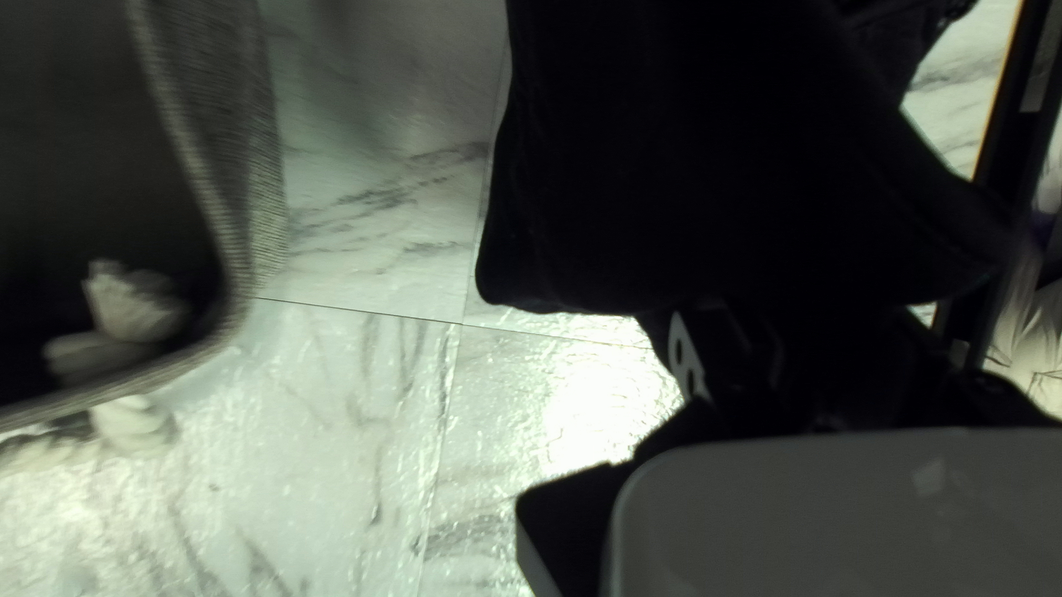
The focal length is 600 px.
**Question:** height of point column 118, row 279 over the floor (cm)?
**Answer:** 9.5 centimetres

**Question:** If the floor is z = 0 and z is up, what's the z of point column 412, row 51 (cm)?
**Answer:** 0.0 centimetres

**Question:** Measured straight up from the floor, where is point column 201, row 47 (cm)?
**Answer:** 10.4 centimetres

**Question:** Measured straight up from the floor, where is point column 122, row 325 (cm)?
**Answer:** 9.7 centimetres

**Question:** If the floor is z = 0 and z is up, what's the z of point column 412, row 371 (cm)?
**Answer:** 0.0 centimetres

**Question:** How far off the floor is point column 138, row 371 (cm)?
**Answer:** 11.7 centimetres

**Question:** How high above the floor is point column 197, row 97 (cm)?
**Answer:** 11.1 centimetres

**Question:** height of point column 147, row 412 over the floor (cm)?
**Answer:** 8.4 centimetres

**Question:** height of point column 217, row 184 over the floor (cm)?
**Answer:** 11.5 centimetres

